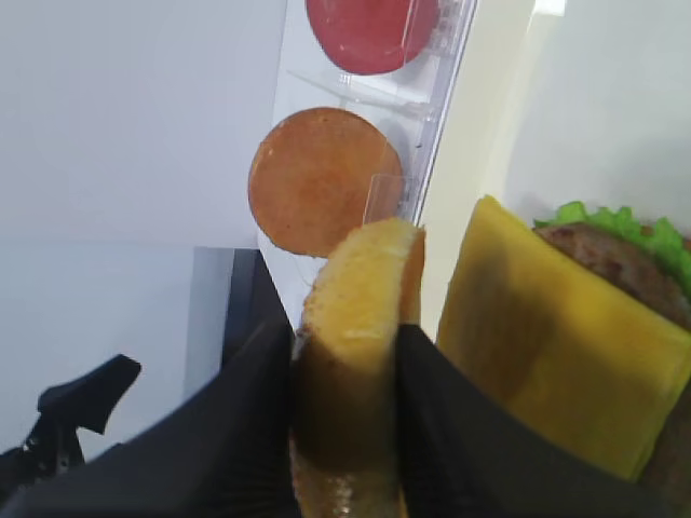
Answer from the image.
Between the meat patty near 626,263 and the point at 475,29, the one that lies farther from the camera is the point at 475,29.
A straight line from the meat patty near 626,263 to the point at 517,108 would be 12.4 cm long.
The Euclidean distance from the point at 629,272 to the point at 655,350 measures 2.3 cm.
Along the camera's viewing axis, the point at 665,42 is 17.7 cm out.
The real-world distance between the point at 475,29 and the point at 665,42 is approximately 8.4 cm.
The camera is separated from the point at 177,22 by 67.7 cm.
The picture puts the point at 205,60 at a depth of 70.1 cm.
